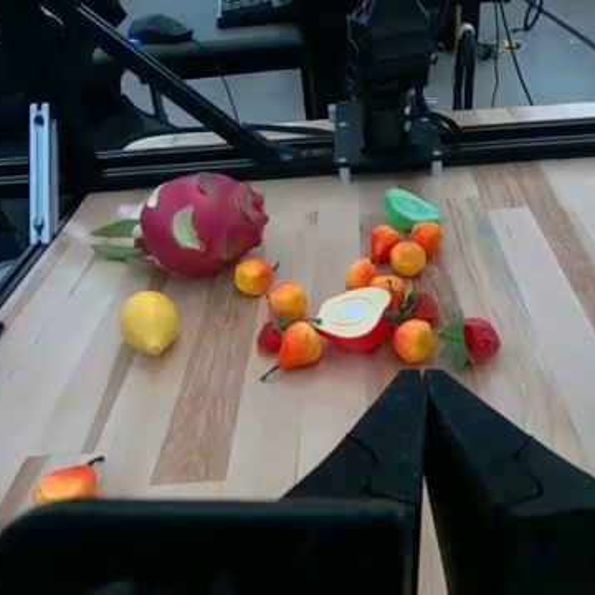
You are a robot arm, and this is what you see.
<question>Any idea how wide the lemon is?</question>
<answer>Roughly 0.041 m.</answer>
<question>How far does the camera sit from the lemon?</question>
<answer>Roughly 0.396 m.</answer>
